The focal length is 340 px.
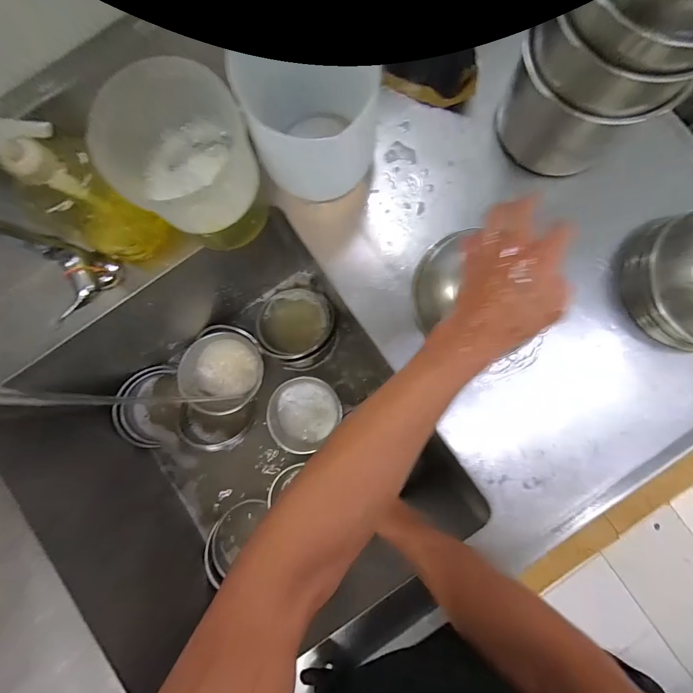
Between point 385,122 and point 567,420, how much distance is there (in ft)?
1.525

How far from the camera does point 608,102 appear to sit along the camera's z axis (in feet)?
1.188

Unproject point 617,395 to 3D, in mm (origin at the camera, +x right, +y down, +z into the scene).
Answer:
(352, 63, 446)

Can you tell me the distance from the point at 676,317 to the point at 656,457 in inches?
6.82

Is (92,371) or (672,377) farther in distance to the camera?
(92,371)

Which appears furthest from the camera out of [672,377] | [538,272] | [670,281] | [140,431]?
[140,431]

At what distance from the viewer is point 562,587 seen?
118.8 cm

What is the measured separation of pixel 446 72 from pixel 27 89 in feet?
1.533

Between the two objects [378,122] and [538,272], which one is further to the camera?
[378,122]

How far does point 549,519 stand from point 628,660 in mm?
1342

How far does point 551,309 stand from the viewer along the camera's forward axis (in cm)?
27.1

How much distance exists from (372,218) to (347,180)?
5.8 cm

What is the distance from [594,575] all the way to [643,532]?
23.5 cm

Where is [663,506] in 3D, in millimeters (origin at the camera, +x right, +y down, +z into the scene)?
(1142, 579, 1239)

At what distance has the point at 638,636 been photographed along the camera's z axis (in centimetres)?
118.3

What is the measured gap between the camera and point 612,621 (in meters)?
1.188

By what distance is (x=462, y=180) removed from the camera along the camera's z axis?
0.465m

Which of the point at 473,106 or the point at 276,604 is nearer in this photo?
the point at 276,604

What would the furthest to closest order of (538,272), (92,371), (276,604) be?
(92,371) > (538,272) > (276,604)

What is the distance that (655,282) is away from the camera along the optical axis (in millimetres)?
405

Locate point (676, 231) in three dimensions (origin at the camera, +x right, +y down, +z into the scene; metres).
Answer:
(0.387, -0.135, 0.402)

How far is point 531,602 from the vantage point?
31.1 cm

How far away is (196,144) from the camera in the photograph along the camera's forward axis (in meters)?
0.404
